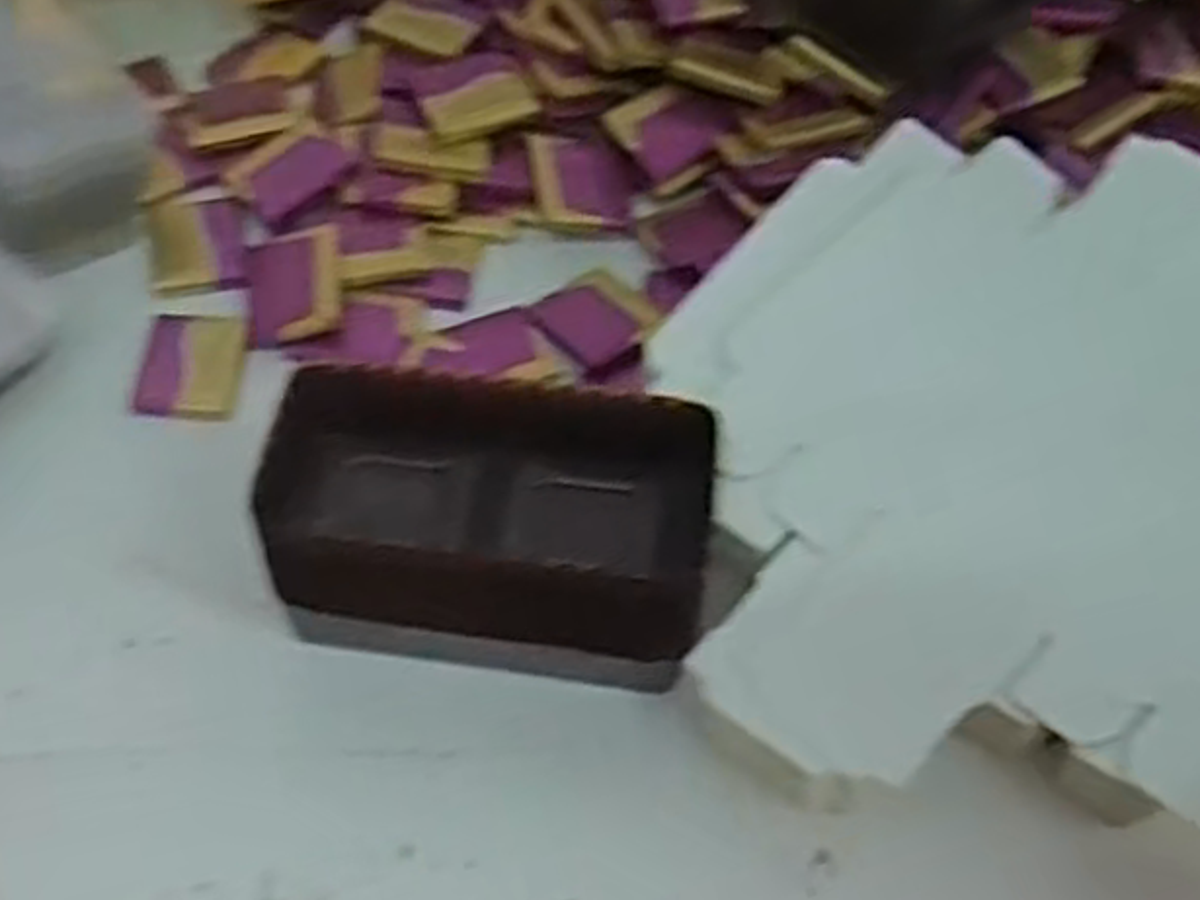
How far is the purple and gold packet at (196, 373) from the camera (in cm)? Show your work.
Edge pixels: (138, 367), (244, 366)
Physical size ≈ 3.4 cm
Size in pixels = √((244 - 138)² + (367 - 366)²) = 106 px
Focal length ≈ 1340 px
Depth = focal length × physical size / size in pixels = 1340 × 3.4 / 106 = 43.0 cm
